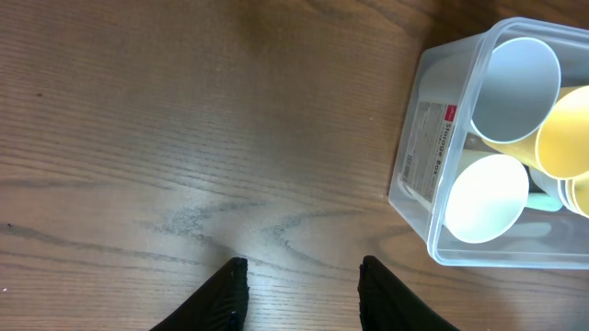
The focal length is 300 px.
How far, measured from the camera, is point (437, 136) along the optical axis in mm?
237

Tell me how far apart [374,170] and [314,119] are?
8.5 centimetres

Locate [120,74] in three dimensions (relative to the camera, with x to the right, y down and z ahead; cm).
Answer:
(-14.6, -7.5, 24.4)

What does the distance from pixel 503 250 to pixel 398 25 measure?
22.3cm

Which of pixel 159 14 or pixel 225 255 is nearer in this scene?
pixel 159 14

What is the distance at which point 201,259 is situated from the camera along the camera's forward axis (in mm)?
304

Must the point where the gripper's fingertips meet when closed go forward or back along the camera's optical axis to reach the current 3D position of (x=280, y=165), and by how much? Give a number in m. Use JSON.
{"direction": "forward", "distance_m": 0.197}

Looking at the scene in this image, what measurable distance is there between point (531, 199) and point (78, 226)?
0.483 m

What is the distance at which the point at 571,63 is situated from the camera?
0.798 feet

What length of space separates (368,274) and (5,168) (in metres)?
0.312

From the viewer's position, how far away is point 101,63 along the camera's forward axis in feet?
0.786

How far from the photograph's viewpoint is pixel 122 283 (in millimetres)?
295

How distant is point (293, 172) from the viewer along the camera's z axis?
296 mm

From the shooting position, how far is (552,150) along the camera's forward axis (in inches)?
9.85

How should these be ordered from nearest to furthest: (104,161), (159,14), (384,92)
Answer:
(159,14), (104,161), (384,92)

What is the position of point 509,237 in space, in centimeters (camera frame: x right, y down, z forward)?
(26.7, 9.0, 37.3)

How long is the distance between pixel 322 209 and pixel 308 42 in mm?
163

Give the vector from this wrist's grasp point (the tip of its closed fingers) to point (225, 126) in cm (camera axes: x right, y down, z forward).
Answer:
(-6.5, -7.0, 17.6)

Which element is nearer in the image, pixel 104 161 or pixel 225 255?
pixel 104 161

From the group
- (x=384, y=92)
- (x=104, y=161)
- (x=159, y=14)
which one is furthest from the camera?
(x=384, y=92)

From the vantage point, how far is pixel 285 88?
27.3 centimetres

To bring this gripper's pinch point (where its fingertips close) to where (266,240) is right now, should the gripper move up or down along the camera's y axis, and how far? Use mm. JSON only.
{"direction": "down", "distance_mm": 44}

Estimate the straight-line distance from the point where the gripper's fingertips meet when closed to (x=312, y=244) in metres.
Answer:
0.234

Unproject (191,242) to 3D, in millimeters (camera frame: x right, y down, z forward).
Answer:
(-105, 76, 296)

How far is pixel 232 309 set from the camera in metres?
0.078

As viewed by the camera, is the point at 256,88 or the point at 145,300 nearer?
the point at 256,88

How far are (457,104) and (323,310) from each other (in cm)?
26.8
